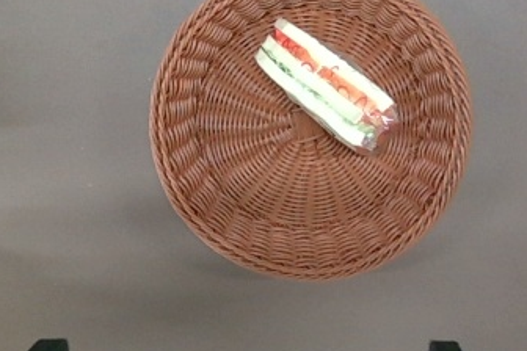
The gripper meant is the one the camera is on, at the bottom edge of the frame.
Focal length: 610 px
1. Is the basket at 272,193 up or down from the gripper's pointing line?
Move the gripper down.
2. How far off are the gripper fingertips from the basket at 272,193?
44.6 centimetres from the fingertips.
